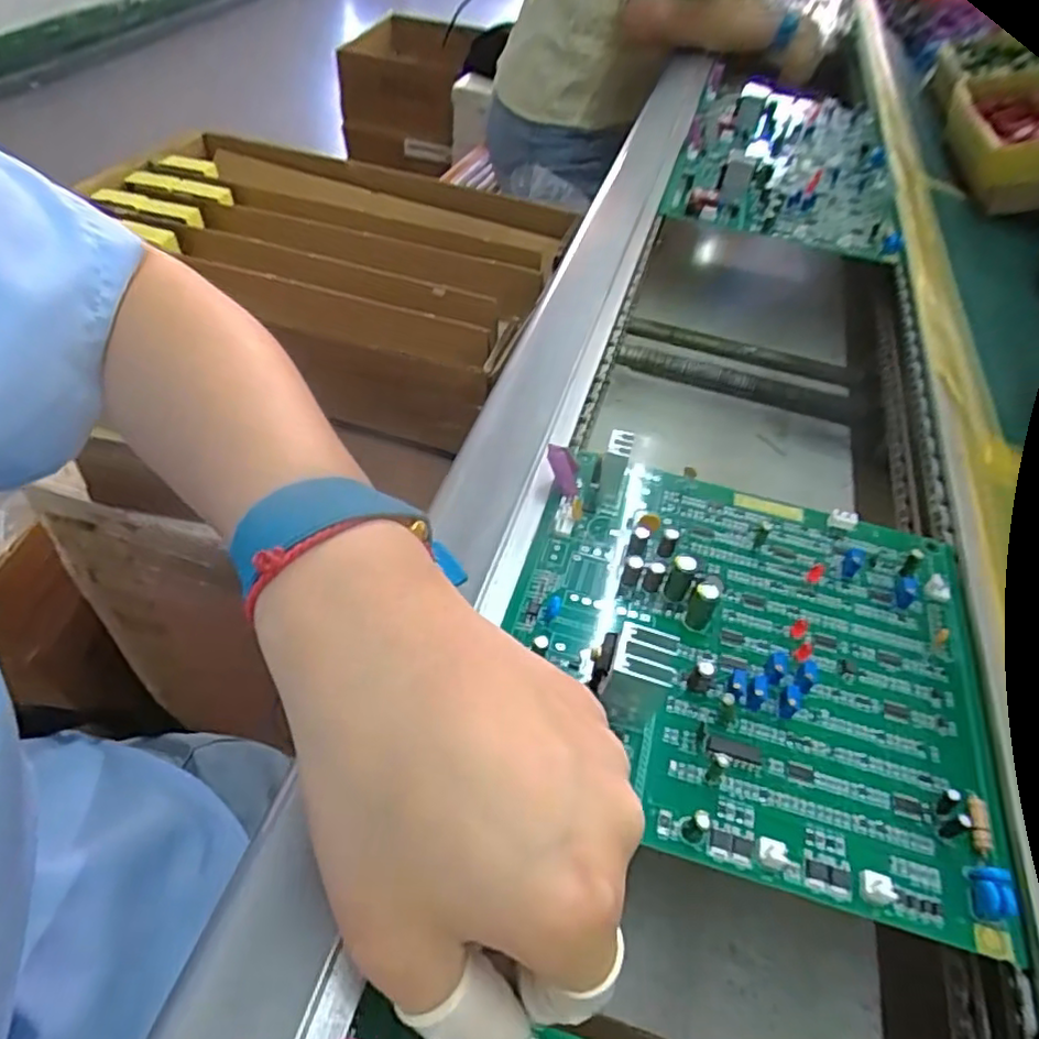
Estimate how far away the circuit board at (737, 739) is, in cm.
27.3
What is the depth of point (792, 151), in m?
0.636
